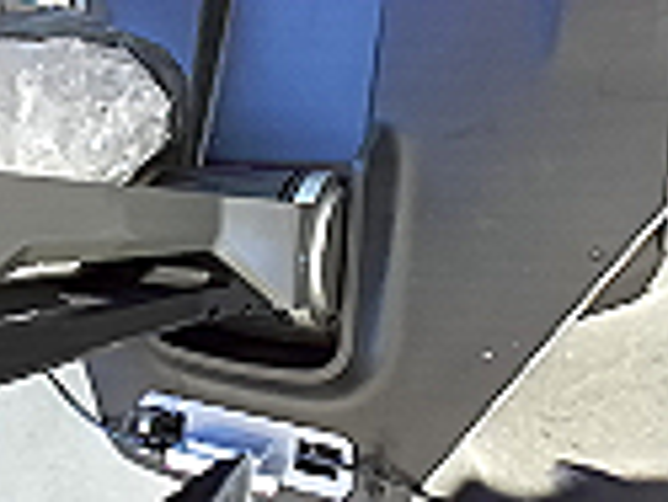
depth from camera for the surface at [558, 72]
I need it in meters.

The camera is 0.358 m from the surface at [558, 72].

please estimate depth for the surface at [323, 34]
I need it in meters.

Its depth is about 0.424 m.

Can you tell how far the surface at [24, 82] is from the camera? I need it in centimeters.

The depth is 29.4 cm.

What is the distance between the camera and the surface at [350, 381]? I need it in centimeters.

Approximately 37.4 cm.

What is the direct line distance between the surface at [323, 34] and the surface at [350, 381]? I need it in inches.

Somewhere around 11.7 in.

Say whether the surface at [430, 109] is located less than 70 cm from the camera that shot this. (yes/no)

yes

